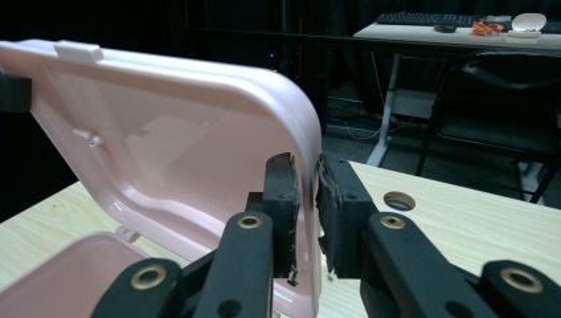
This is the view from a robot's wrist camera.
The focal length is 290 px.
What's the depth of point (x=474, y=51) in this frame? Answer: about 905 millimetres
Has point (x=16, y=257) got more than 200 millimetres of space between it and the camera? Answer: yes
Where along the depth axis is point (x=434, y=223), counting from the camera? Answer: about 425 millimetres
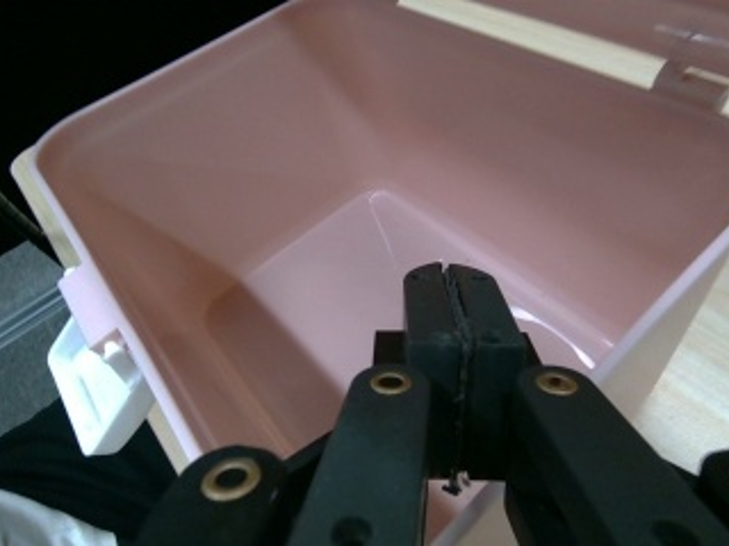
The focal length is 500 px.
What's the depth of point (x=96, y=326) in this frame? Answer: about 130 millimetres
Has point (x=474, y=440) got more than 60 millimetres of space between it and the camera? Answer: yes
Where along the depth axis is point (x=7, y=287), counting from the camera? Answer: about 1391 millimetres
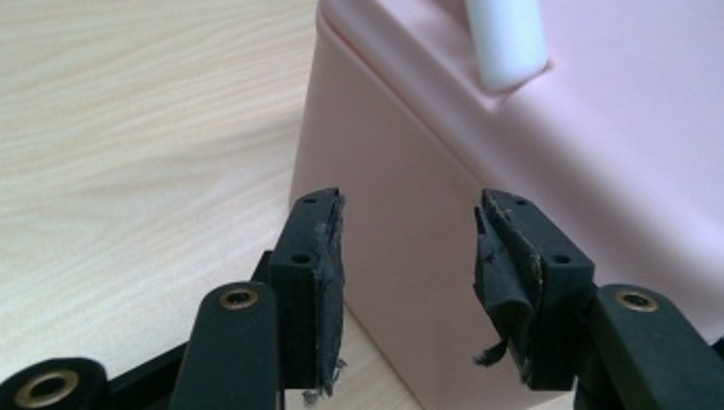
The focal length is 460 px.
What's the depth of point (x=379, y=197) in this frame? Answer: about 164 millimetres
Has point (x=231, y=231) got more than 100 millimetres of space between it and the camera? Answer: yes
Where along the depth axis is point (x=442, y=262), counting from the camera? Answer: about 150 millimetres
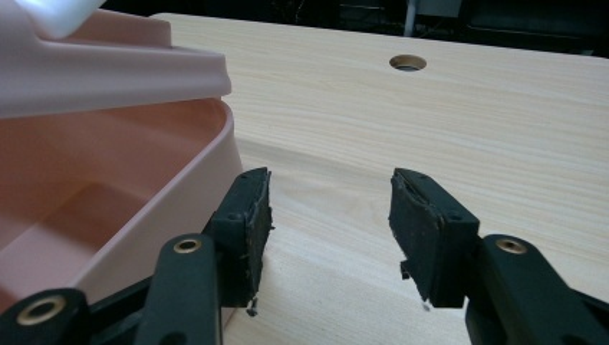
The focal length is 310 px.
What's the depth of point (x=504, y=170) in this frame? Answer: about 279 millimetres
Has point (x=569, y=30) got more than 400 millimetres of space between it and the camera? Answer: yes
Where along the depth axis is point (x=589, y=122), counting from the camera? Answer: about 316 millimetres
